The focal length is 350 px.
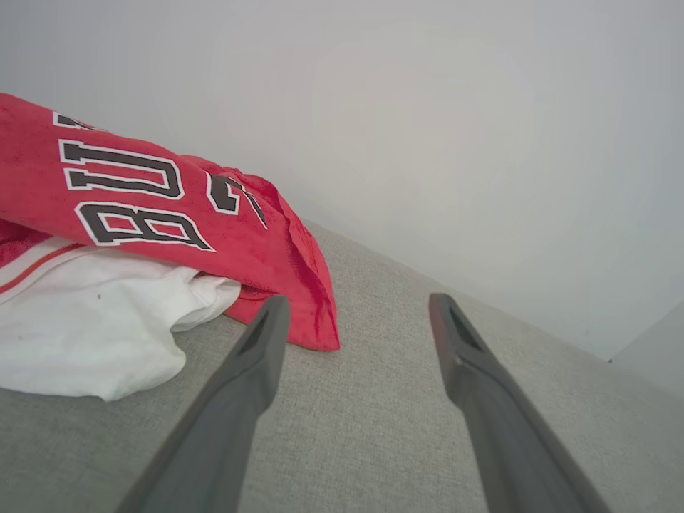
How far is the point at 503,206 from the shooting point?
58.3 centimetres

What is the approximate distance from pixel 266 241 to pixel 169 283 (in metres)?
0.102

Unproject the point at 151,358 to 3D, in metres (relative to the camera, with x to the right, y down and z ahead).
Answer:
(-0.103, 0.055, 0.191)

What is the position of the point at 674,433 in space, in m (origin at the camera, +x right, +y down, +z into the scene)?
(0.426, 0.227, 0.393)

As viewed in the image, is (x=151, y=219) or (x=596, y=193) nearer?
(x=151, y=219)

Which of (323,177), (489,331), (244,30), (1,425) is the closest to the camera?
(1,425)

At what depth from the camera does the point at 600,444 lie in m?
0.304

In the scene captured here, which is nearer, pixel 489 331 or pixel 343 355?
pixel 343 355

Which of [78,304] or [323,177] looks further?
[323,177]

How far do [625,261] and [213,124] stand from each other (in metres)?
0.759

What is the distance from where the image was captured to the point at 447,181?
572mm

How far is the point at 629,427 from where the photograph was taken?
35.1 cm

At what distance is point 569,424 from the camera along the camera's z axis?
1.012 ft

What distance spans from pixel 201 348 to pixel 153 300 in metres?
0.053

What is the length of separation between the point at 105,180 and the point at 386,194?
442mm

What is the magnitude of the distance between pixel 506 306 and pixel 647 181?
31.8cm

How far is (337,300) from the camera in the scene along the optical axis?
31.8cm

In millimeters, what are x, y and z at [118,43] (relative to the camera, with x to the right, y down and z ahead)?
(-321, -308, 522)

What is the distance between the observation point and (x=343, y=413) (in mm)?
227

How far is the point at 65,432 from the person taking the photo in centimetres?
16.7

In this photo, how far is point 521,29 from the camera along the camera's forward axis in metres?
0.464

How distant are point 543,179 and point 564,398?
36.3cm

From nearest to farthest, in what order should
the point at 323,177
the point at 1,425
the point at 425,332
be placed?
1. the point at 1,425
2. the point at 425,332
3. the point at 323,177
